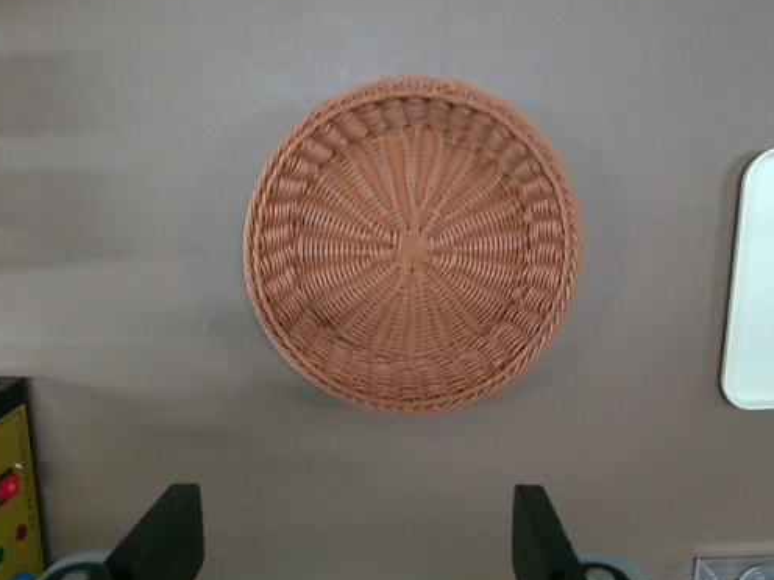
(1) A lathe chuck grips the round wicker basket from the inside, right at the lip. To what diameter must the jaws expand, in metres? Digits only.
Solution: 0.277
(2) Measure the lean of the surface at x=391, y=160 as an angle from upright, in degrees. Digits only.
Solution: 86
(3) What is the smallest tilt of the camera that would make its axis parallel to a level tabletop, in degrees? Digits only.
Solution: 80
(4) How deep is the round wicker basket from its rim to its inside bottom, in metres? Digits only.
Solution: 0.045
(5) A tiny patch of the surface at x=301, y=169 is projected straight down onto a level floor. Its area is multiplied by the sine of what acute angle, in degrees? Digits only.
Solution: 38
